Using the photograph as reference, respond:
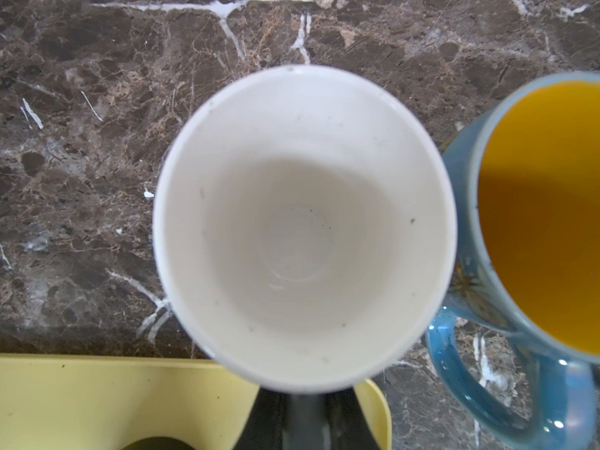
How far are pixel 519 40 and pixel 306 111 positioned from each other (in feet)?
0.831

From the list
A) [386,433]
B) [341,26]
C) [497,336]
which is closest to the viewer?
[386,433]

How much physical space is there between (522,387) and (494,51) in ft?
0.819

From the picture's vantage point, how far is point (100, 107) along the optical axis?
193 millimetres

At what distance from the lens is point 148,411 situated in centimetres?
17.0

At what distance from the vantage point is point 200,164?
0.235 feet

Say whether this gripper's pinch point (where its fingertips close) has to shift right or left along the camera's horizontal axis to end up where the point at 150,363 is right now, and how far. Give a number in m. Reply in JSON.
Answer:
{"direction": "left", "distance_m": 0.095}

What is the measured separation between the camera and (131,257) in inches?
7.18

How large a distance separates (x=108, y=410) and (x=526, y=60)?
1.322 feet

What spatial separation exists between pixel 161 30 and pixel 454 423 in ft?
1.159

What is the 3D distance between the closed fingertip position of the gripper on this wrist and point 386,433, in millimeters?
114

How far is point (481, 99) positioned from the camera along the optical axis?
202 mm

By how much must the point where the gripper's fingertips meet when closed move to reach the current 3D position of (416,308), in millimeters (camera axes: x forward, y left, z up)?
(-27, -30, 28)

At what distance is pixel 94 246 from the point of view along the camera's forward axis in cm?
18.3

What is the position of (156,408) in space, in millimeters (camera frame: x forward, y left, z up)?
(170, 94, -114)

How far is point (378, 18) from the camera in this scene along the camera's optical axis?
20.6 centimetres

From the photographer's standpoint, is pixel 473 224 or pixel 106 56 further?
pixel 106 56

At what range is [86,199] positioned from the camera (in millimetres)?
186

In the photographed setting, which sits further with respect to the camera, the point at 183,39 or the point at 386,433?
the point at 183,39

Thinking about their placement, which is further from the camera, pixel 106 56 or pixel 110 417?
pixel 106 56

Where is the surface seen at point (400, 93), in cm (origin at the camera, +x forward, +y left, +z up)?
(20.0, -8.2, 10.0)

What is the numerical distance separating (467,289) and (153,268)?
0.618ft

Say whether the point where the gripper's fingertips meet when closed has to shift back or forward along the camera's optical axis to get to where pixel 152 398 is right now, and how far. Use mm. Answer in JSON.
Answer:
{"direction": "forward", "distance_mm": 75}

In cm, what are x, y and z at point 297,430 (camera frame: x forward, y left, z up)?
(7.2, 0.1, -5.5)

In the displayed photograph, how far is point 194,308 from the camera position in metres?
0.063

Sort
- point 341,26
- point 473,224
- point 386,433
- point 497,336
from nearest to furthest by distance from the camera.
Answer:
point 473,224 < point 386,433 < point 497,336 < point 341,26

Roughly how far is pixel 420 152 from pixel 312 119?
0.035 meters
